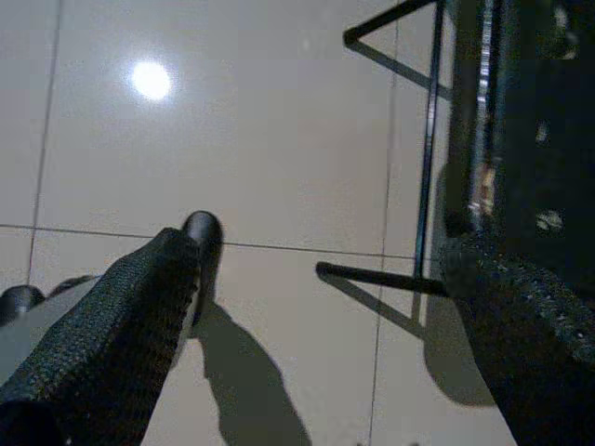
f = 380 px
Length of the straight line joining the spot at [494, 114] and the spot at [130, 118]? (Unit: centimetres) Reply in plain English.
The estimated distance from the spot at [130, 118] to the spot at [494, 114] is 54.8 centimetres.
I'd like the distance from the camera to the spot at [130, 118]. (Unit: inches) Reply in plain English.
In this image, the depth of the spot at [130, 118] is roughly 24.2 inches.
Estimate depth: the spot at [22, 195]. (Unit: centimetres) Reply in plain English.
From where the picture was taken, the spot at [22, 195] is about 59.3 centimetres away.
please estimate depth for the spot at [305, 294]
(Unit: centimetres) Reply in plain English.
Measured from the camera, the spot at [305, 294] is 66.3 centimetres away.
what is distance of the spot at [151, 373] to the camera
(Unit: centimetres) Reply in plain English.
The spot at [151, 373] sits 7.2 centimetres from the camera.
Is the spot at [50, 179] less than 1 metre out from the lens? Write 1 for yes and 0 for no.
1
